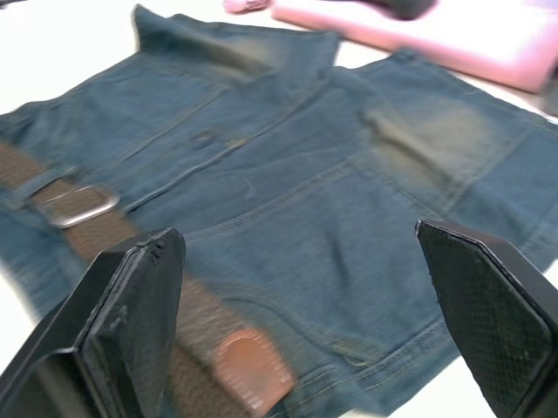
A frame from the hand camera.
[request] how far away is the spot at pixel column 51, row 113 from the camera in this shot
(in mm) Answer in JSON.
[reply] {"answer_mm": 338}
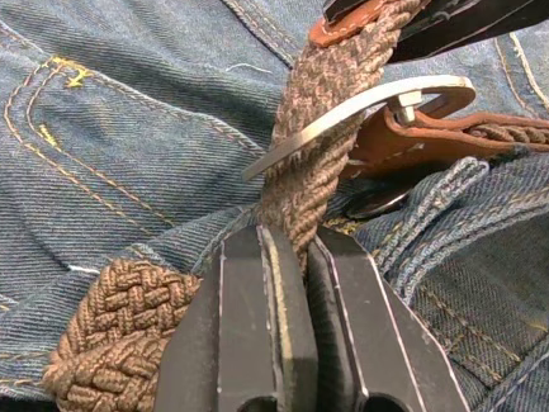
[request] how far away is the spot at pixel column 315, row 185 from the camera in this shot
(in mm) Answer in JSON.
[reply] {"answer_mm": 88}
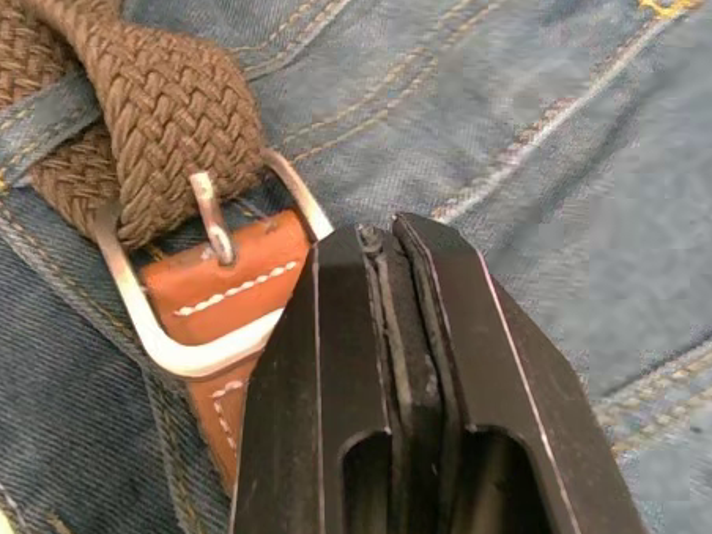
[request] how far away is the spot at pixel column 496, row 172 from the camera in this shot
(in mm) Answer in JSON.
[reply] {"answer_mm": 154}
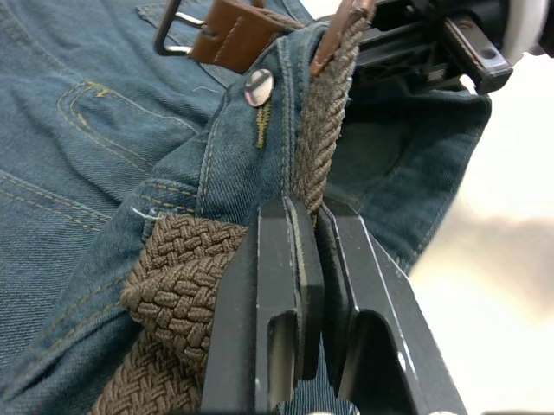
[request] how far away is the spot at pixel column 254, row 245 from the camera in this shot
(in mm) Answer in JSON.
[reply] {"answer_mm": 70}
